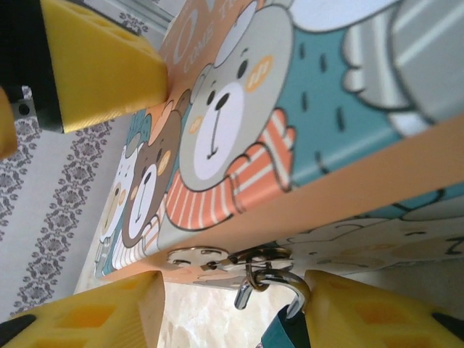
Estimate the straight-line distance from the gripper tips to the padlock @ 287,332.
About 0.023 m from the padlock @ 287,332.
